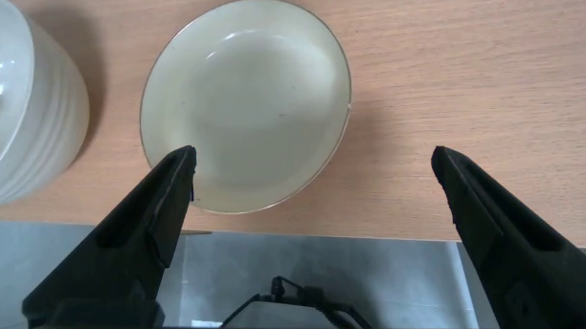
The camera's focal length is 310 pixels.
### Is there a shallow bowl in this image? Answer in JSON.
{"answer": true}

